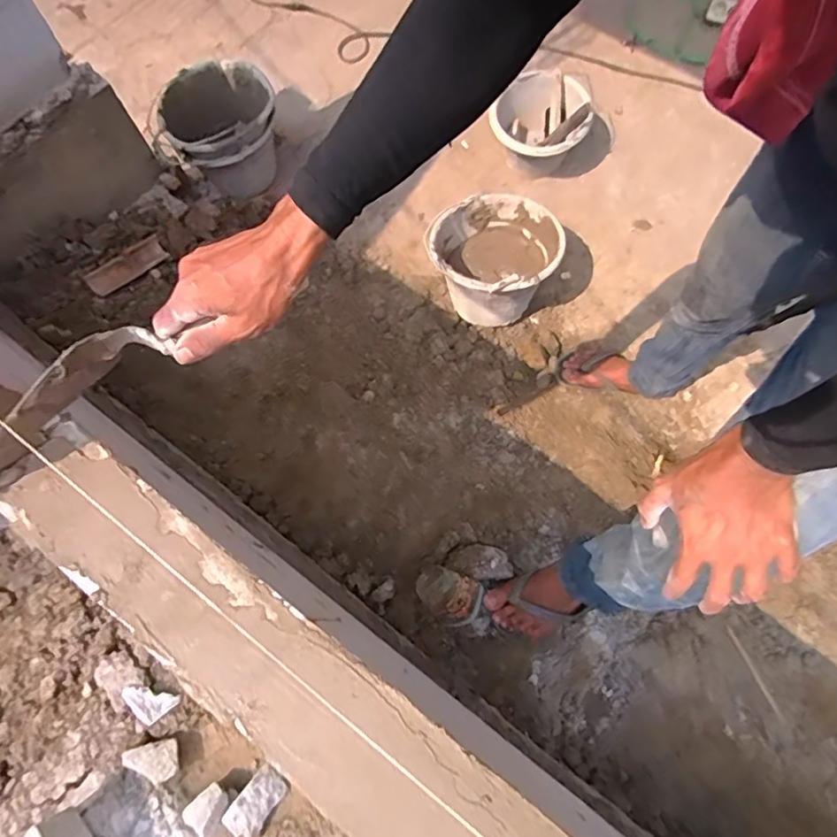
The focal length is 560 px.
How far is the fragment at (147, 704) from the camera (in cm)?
86.3
